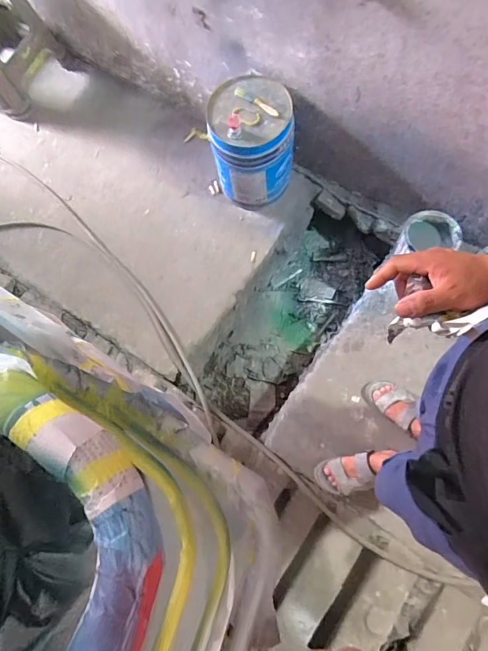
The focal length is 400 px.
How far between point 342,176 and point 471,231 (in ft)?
1.69

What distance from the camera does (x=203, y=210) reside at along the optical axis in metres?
1.62

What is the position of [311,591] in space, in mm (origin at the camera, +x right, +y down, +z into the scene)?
(199, 783, 1165)

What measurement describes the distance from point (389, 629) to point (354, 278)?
1.23m

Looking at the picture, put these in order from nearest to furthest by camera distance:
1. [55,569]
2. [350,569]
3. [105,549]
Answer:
[105,549], [55,569], [350,569]

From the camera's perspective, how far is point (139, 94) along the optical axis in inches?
69.13

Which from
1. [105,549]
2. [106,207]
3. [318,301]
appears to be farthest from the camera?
[318,301]

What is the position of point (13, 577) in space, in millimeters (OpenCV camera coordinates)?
(-185, 202, 318)

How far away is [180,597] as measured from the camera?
325 millimetres

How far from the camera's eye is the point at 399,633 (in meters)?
1.14

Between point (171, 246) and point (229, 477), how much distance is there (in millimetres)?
1219

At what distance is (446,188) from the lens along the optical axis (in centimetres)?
134.5

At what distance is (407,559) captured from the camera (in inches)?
45.39

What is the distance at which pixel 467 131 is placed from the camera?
108.9 cm

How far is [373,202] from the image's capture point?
5.206 feet

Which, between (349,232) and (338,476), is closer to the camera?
(338,476)

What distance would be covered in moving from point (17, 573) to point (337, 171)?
1572 mm

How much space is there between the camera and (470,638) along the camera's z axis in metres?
1.11

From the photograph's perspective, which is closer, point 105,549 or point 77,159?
point 105,549

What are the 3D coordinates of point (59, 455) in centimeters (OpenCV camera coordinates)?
(-11.3, 8.0, 24.4)

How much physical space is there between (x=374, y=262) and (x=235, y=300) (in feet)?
2.35

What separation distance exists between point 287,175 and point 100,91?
95.1cm
